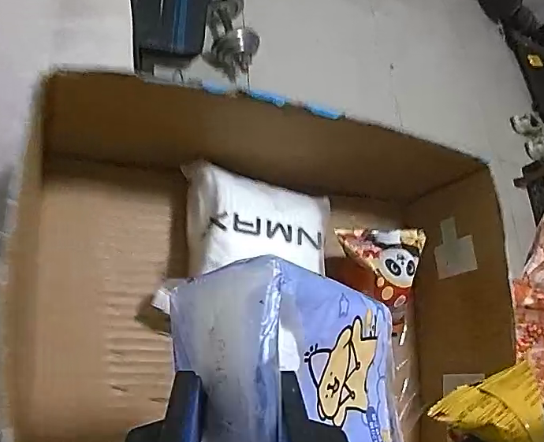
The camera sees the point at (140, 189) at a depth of 0.346 m.
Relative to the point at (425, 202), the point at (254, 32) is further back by 0.925 m.
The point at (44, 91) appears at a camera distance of 0.232 m.
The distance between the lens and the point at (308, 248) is 0.323 m.
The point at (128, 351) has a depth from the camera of 0.314 m.
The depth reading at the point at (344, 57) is 1.646 m.
